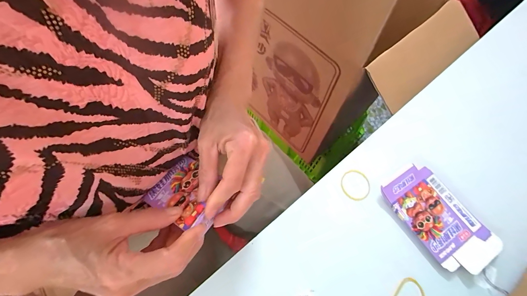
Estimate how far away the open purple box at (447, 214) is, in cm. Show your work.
Edges: (395, 178), (485, 267)
Actual span: about 17.1 cm
Span in pixels = sqrt((485 - 395)^2 + (267 - 178)^2) = 127 px
Focal length: about 260 px
Distance = focal length * actual span / span in pixels = 260 * 17.1 / 127 = 35.0 cm
